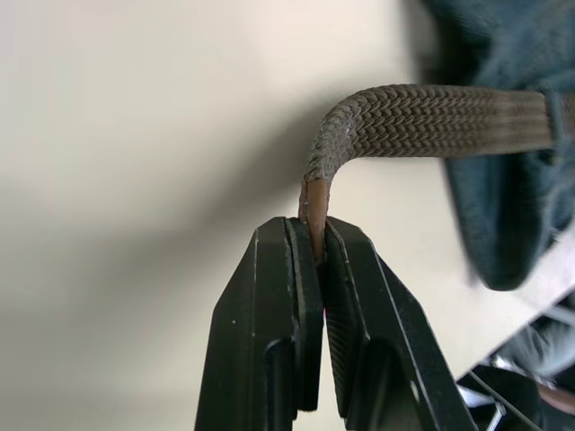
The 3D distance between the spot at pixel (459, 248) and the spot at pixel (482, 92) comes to 10.7 cm.
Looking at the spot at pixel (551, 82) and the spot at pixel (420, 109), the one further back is the spot at pixel (551, 82).
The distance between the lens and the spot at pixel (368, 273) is 6.8 cm.
